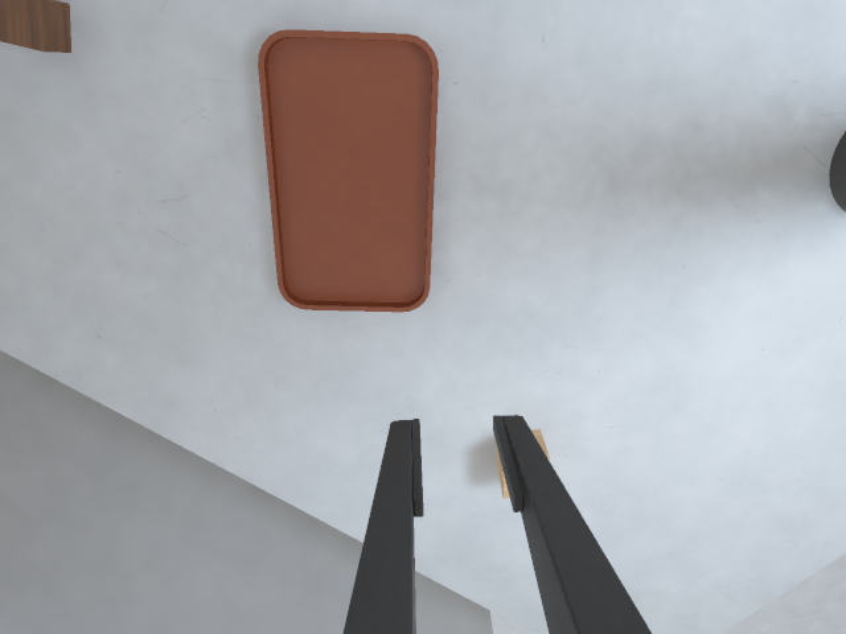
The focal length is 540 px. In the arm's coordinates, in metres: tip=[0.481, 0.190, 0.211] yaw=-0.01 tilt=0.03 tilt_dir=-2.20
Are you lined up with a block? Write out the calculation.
Block: pixel (36, 24)
Where the gripper would land: (432, 208)
Error right in the image ≈ -0.222 m
Error up in the image ≈ 0.118 m
Image right, in the arm's axes = (cos(yaw), sin(yaw)) = (cos(-0.01), sin(-0.01)) = (1.000, -0.010)
Image up, in the arm's axes = (-sin(yaw), cos(yaw)) = (0.010, 1.000)
Move = error right × image right + error up × image up = -0.222 × (1.000, -0.010) + 0.118 × (0.010, 1.000) = (-0.221, 0.120) m
Target = tip + move = (0.481, 0.190) + (-0.221, 0.120) = (0.260, 0.310) m
Distance to move = √((-0.221)² + 0.120²) = 0.251 m
Lined up (within 0.02 m)? 0.251 ≥ 0.02, so no
